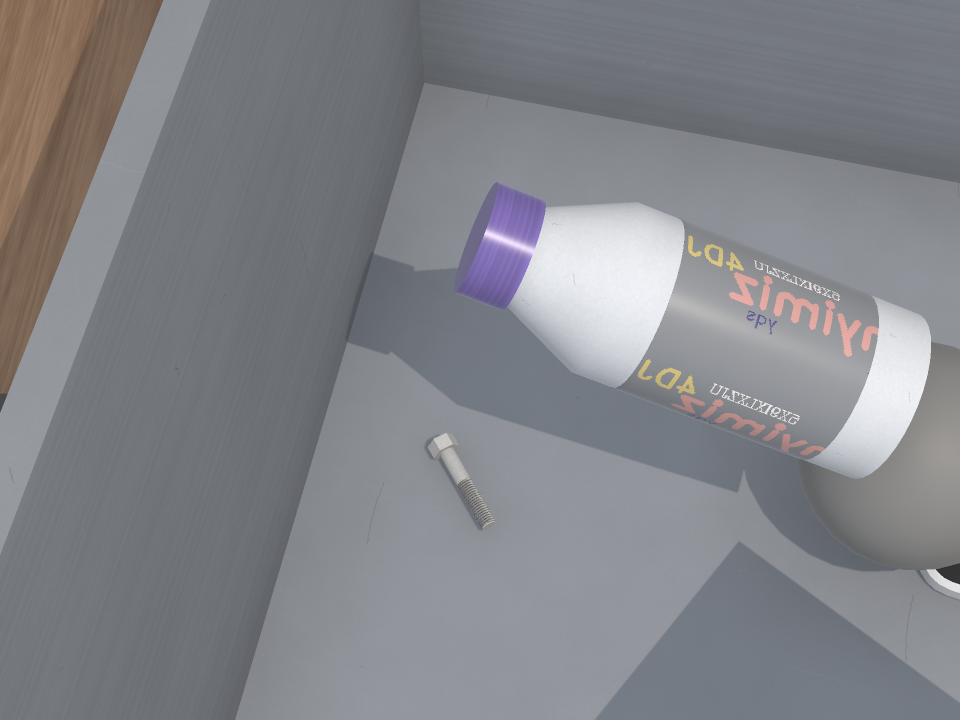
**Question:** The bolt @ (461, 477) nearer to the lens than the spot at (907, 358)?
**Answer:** No.

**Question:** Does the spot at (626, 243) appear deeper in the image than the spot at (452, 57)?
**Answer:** No.

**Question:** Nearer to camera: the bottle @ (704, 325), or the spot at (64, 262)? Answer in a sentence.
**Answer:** The nearer one is the spot at (64, 262).

